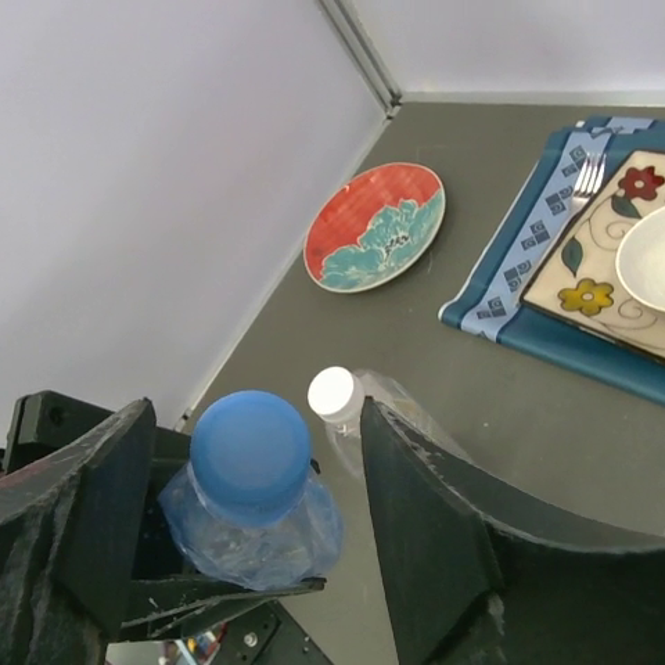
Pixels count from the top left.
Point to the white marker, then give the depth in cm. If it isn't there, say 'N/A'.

N/A

Is a blue cap in the frame? Answer yes or no.

yes

